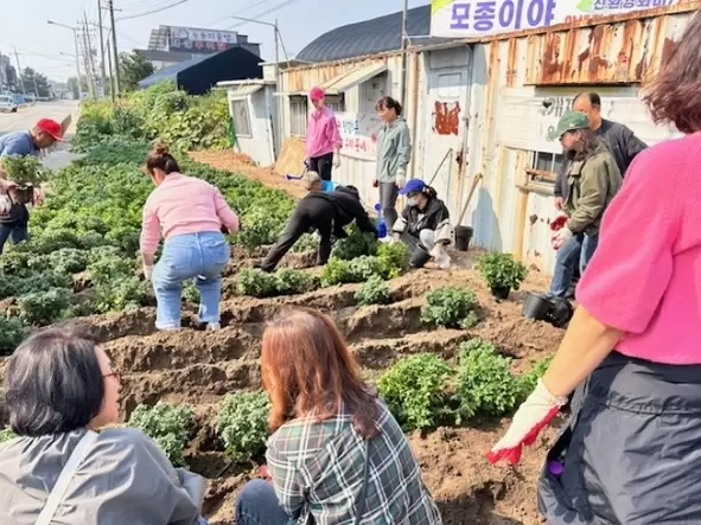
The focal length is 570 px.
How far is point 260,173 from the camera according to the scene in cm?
1795

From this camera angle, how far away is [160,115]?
88.0 feet

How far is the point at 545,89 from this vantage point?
6750 millimetres

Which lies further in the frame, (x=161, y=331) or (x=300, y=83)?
(x=300, y=83)

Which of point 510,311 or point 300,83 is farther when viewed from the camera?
point 300,83

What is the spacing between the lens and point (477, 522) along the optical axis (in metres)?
3.07

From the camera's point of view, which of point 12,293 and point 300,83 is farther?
point 300,83

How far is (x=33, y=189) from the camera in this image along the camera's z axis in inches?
258

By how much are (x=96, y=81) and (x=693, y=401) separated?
88.9m

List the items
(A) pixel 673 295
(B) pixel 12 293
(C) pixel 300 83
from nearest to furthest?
(A) pixel 673 295 → (B) pixel 12 293 → (C) pixel 300 83

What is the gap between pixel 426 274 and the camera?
650cm

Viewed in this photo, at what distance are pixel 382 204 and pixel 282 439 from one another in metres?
6.38

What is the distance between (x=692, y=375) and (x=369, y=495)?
125 centimetres

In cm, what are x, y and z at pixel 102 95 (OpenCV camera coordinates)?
(-2473, -1669, 5704)

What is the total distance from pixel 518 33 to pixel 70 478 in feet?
22.6

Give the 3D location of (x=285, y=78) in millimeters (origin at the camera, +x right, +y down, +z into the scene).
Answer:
(-1951, -5505, 17089)

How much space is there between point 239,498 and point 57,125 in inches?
213

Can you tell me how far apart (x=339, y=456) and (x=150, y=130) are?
27.2 m

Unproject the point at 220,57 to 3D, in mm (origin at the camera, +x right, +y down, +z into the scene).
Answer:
(-6891, -10843, 30177)

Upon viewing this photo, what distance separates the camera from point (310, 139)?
976 centimetres

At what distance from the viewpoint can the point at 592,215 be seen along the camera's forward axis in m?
4.60

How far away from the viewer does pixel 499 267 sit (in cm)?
559

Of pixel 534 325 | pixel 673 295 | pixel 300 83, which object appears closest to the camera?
pixel 673 295
